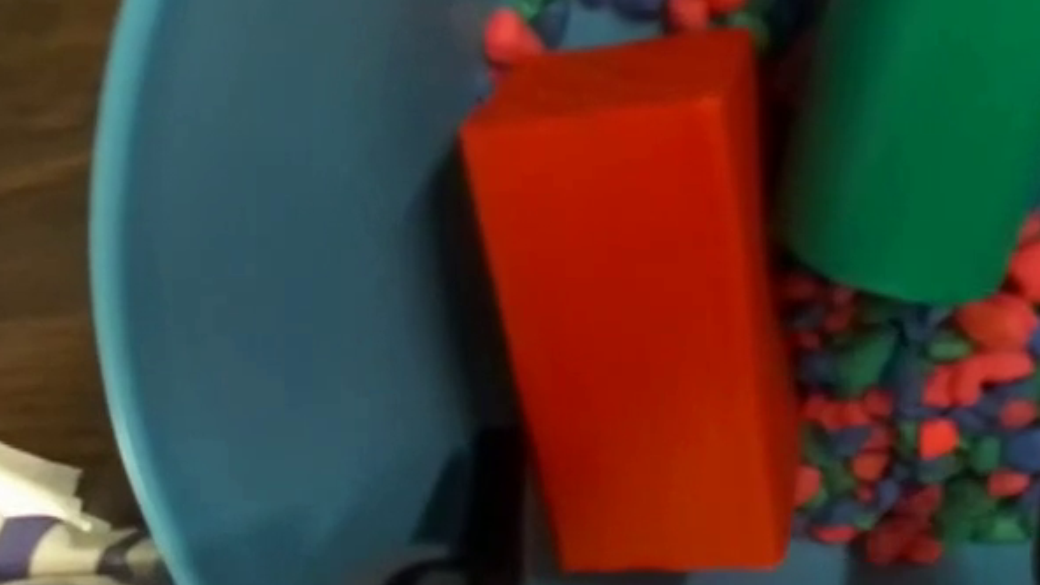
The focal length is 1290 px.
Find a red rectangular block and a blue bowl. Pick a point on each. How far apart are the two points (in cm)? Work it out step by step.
Red rectangular block: pixel (612, 134), depth ≈ 13.5 cm
Blue bowl: pixel (299, 359), depth ≈ 14.2 cm
Gap in the image plane ≈ 4.2 cm
Depth gap = 14.2 − 13.5 = 0.7 cm
Straight-line distance = √(gap in the image plane² + depth gap²) = √(4.2² + 0.7²) = 4.3 cm
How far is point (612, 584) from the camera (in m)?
0.18
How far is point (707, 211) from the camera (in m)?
0.14
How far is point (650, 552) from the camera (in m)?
0.16
